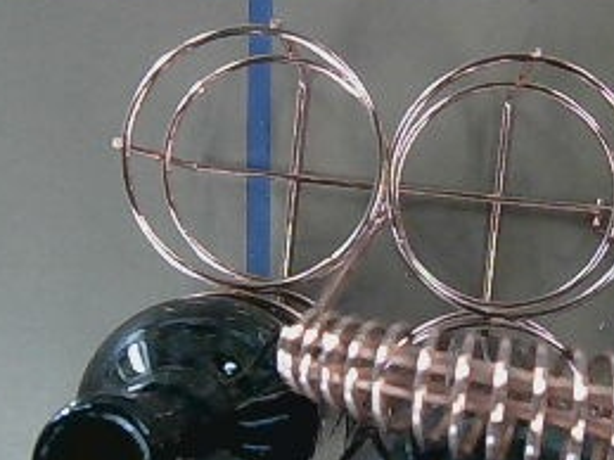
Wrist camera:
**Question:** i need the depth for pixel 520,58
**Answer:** Approximately 454 mm

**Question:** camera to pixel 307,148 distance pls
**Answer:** Approximately 474 mm

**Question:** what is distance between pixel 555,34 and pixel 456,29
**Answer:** Approximately 42 mm

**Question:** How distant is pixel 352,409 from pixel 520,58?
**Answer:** Approximately 326 mm

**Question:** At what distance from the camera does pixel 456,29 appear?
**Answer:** Approximately 467 mm

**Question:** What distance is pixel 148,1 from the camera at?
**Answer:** Approximately 485 mm

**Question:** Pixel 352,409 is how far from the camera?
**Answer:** Approximately 154 mm

